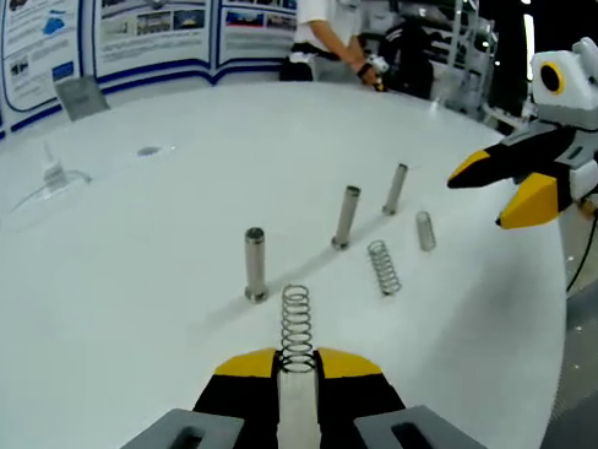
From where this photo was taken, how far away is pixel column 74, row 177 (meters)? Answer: 0.289 meters
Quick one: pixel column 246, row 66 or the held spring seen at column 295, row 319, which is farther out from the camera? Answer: pixel column 246, row 66
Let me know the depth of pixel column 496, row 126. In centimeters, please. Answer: 353.1 centimeters
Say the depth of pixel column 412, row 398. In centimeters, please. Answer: 12.6 centimeters
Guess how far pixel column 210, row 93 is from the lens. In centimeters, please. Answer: 80.1 centimeters
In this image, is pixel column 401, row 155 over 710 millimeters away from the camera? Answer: no
